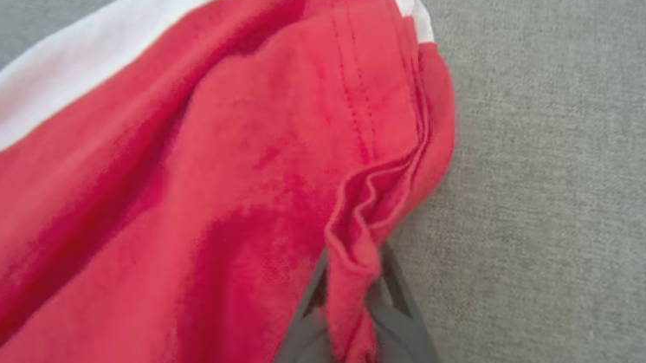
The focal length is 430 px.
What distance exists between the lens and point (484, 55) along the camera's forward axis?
0.151 m

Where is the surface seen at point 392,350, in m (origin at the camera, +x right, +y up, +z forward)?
(0.012, -0.029, 0.070)

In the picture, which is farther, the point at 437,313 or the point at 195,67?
the point at 195,67

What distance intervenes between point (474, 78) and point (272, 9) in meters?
0.071

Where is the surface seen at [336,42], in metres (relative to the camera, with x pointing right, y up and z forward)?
(0.005, 0.043, 0.141)

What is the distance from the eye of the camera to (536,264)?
0.353ft

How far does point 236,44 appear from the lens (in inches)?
5.81

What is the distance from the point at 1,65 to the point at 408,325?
0.754 feet

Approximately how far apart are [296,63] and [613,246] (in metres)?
0.106

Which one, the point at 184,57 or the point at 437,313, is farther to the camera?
the point at 184,57

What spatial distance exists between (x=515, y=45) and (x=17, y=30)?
0.230 meters

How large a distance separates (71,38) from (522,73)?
150 mm

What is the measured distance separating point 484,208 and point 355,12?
0.076 meters

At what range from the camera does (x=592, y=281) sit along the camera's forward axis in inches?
4.01

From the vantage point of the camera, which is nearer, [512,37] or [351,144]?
[351,144]

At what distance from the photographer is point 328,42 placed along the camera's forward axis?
0.464 feet

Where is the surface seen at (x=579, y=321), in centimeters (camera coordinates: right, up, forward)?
(6.5, -3.5, 9.8)

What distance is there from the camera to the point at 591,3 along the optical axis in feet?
0.505

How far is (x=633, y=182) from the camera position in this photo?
0.113 m

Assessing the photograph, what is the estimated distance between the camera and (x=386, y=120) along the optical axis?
0.408ft

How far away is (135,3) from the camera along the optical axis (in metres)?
0.155
